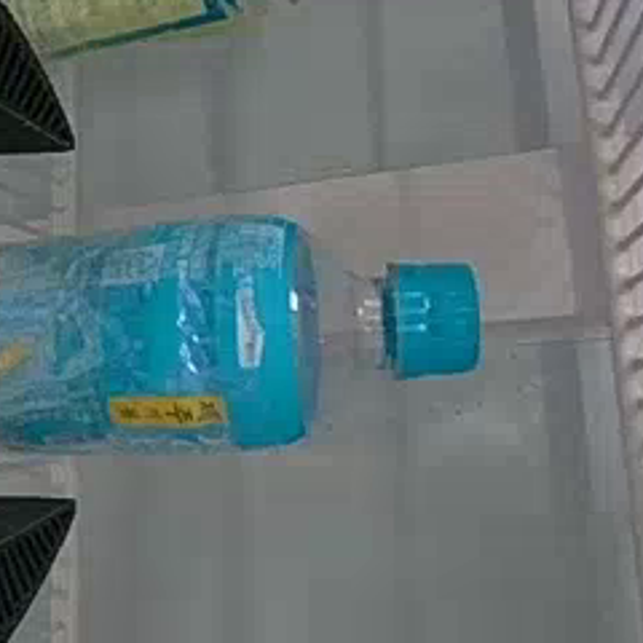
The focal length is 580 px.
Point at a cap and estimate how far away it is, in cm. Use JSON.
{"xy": [438, 322], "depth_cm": 14.1}
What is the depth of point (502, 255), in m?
0.282
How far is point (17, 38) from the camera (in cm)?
14.5
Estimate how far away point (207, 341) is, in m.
0.133
